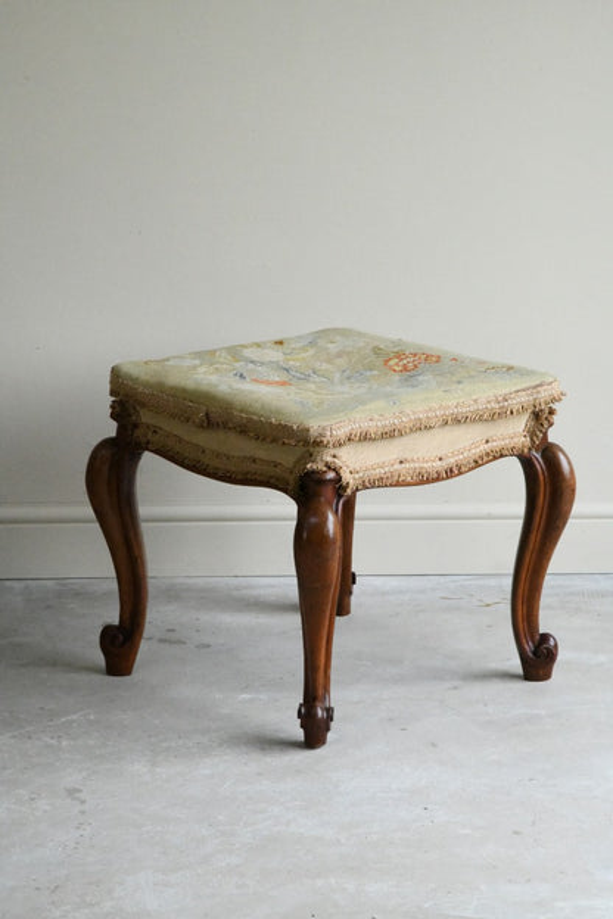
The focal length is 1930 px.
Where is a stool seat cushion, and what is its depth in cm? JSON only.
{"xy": [332, 408], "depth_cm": 256.7}
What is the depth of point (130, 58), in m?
3.165
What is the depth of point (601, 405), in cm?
333.7
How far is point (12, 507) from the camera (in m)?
3.315
